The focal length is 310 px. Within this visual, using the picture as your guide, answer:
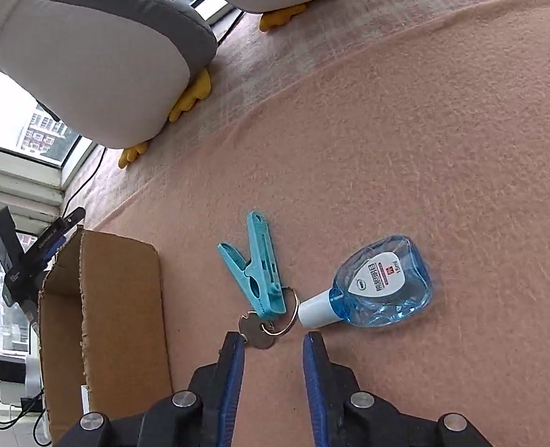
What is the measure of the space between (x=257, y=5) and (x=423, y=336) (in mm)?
248

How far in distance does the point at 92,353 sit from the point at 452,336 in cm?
17.6

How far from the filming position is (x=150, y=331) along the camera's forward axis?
0.182 metres

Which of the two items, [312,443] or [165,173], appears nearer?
[312,443]

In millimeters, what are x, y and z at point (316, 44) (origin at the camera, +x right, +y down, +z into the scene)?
(28, -122, 181)

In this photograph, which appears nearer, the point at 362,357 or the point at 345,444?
the point at 345,444

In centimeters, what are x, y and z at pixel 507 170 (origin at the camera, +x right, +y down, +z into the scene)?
(9.1, -2.4, 9.5)

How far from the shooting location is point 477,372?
83 millimetres

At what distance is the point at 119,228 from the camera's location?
283 mm

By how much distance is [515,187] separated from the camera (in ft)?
0.301

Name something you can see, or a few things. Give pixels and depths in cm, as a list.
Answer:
- small blue dropper bottle [376, 289]: 10.2 cm
- key [256, 331]: 14.4 cm
- teal clothespin [258, 264]: 14.2 cm

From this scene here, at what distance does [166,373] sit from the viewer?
0.580 ft

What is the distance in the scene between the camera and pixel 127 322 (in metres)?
0.170

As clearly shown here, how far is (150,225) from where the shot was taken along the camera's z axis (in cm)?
24.0

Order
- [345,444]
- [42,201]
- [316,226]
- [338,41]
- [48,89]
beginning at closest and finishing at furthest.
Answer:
[345,444]
[316,226]
[338,41]
[48,89]
[42,201]

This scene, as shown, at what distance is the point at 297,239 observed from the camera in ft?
0.488

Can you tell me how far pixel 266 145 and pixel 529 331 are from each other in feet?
0.533

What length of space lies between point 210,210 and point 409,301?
13.7cm
